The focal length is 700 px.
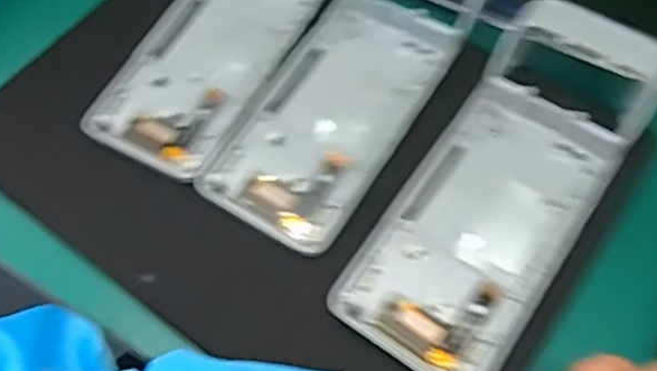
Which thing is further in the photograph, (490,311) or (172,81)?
(172,81)

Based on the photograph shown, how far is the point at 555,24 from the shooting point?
39.8 centimetres

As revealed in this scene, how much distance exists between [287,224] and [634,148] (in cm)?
19.4

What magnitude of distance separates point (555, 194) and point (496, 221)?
3.7cm

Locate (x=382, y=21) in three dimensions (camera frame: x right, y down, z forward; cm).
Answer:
(3.4, -10.6, 44.7)

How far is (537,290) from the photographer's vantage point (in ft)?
1.190

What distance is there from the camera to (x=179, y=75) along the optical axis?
16.60 inches

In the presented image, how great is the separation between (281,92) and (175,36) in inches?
3.25

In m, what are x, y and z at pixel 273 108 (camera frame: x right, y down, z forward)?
(-0.033, -0.046, 0.410)

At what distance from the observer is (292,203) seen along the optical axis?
0.385 metres

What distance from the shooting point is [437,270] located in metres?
0.372

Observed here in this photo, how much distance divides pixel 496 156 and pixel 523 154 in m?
0.015

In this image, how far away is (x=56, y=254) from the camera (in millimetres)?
488

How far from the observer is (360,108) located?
415mm

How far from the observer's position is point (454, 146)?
1.326ft

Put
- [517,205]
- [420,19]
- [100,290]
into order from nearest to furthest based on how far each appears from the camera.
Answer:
[517,205] < [420,19] < [100,290]

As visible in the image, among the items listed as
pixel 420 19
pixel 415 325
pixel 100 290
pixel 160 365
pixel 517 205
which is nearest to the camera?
pixel 160 365

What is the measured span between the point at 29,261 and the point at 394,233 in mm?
268

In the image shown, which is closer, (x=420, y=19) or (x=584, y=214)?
(x=584, y=214)

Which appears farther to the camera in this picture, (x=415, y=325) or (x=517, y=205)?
(x=517, y=205)

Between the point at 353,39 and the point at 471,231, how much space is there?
0.471 ft

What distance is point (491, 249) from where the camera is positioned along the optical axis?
377mm

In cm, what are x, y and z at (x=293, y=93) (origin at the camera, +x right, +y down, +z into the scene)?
(-2.1, -5.6, 41.7)
